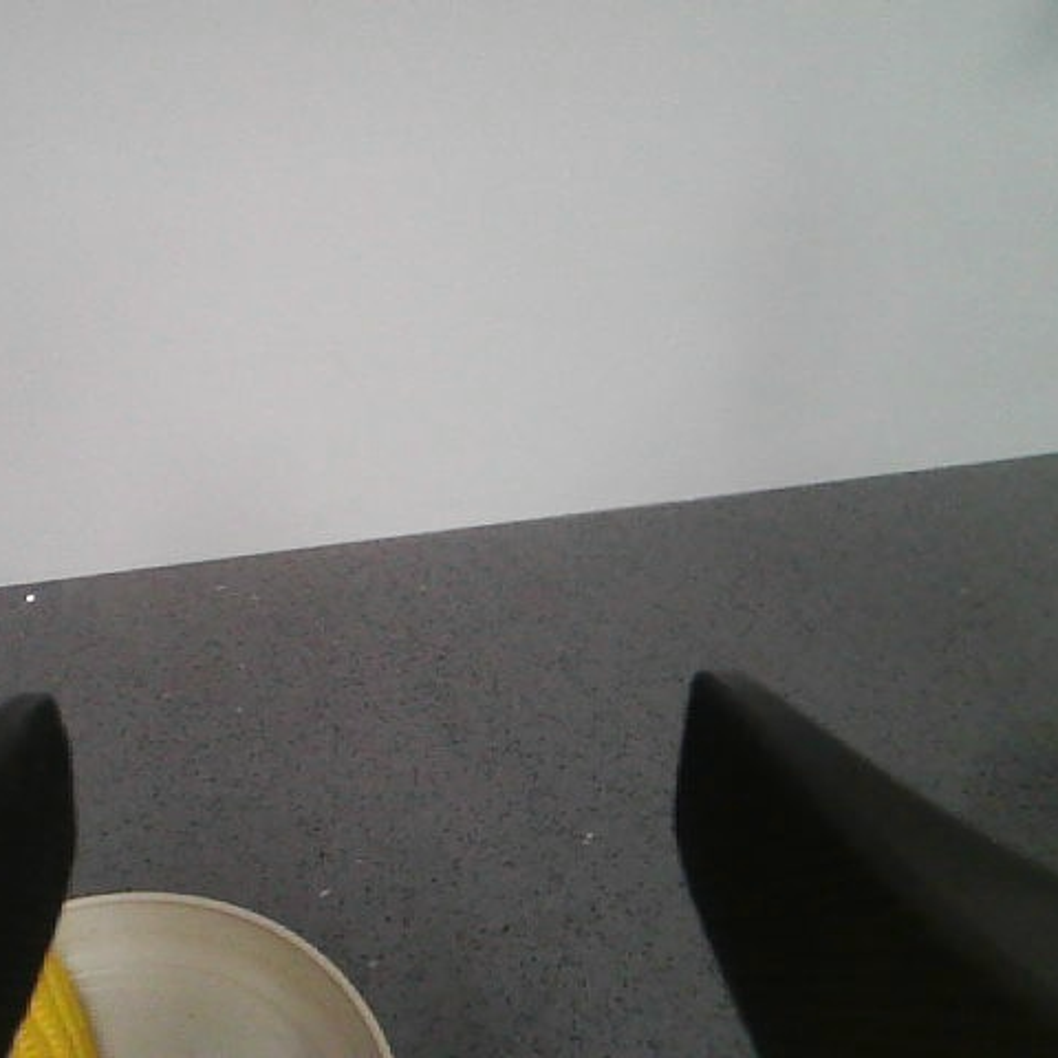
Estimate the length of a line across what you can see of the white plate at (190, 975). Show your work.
Actual span ≈ 9.3 cm
Edges: (73, 975), (342, 975)
Apparent span = 342 − 73 = 269 px
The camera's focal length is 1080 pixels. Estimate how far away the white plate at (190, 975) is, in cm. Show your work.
Distance from the camera = focal length × actual span ÷ apparent span = 1080 × 9.3 ÷ 269 = 37.3 cm
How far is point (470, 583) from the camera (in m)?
0.602
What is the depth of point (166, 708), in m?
0.519
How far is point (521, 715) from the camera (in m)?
0.499
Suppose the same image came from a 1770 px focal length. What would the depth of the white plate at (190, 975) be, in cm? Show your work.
Distance from the camera = focal length × actual span ÷ apparent span = 1770 × 9.3 ÷ 269 = 61.2 cm
